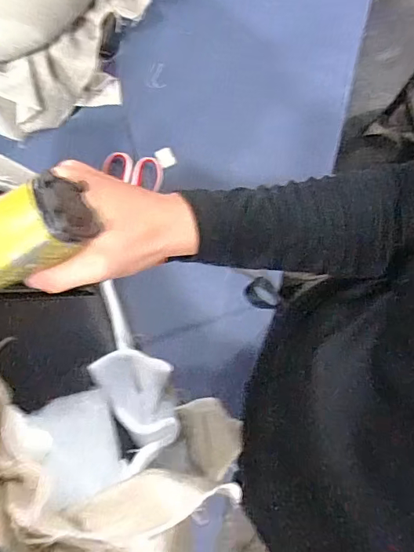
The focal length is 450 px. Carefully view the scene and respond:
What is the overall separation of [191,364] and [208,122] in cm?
43.9

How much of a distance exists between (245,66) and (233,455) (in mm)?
684

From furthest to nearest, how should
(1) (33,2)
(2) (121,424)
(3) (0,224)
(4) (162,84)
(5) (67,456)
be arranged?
(4) (162,84) → (1) (33,2) → (2) (121,424) → (5) (67,456) → (3) (0,224)

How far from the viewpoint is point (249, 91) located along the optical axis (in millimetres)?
844

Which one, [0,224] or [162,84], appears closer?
[0,224]

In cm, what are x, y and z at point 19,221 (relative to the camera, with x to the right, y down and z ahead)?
(-11.2, -3.4, 26.6)

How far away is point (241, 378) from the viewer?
0.744 m

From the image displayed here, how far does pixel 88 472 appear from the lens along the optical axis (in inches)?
15.11

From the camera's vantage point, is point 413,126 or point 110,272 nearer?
point 110,272

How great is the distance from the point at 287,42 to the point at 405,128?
3.144 feet

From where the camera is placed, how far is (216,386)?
0.738 m

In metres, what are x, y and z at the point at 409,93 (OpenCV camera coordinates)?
(0.710, -0.646, 1.550)

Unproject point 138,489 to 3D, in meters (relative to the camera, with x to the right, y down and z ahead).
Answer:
(-0.053, 0.160, 0.363)

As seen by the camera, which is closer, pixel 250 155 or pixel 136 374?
pixel 136 374

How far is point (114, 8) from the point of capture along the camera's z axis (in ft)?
2.318

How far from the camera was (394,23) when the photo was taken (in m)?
1.633

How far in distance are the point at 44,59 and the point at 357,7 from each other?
609 mm

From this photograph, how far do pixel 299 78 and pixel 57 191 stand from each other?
28.47 inches

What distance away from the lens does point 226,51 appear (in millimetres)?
849

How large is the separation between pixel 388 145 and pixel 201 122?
3.473 ft

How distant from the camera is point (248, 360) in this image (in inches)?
29.56

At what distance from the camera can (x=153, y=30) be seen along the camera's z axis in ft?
2.664

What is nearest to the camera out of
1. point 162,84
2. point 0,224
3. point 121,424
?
point 0,224
